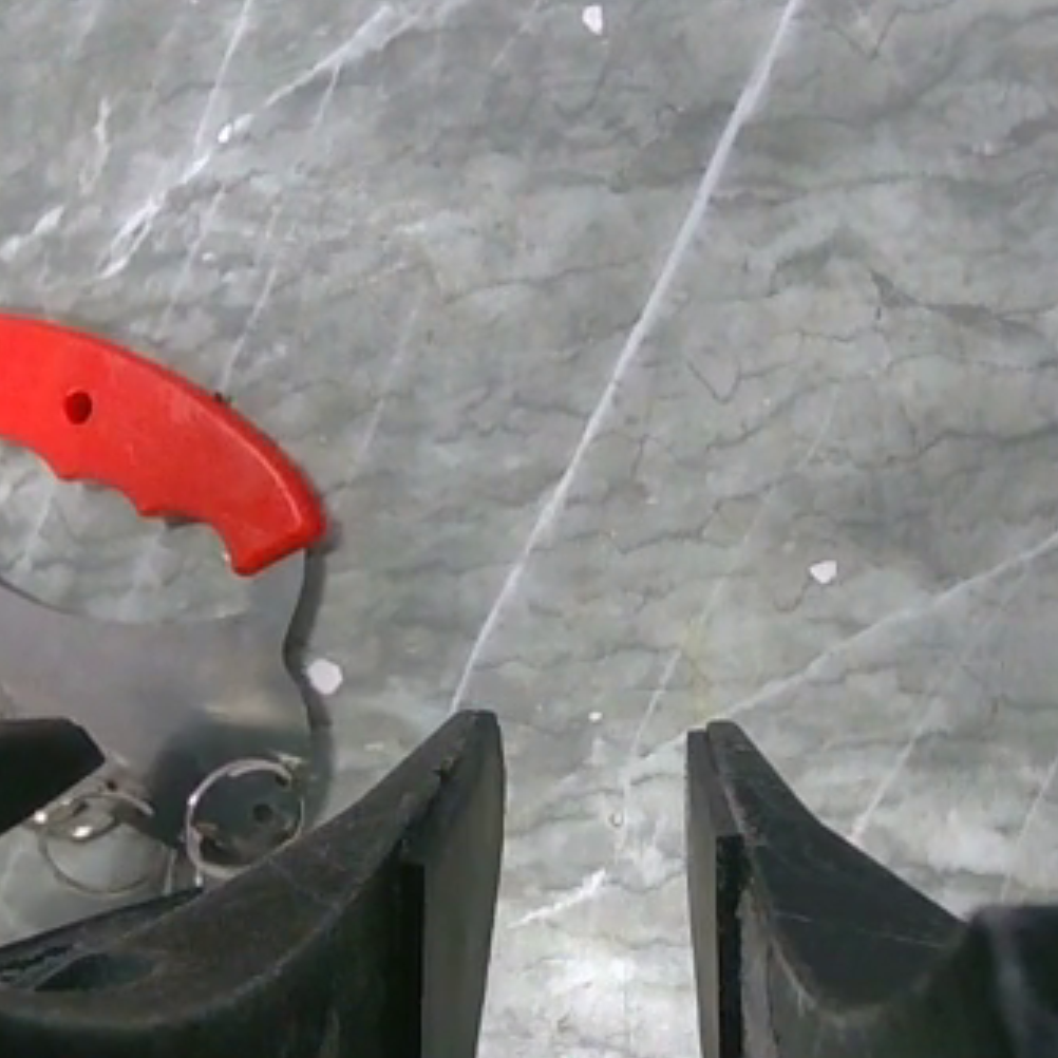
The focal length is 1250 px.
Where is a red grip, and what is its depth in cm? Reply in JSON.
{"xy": [99, 410], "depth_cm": 24.8}
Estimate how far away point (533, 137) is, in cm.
22.7
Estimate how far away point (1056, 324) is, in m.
0.198
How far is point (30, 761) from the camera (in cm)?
22.0
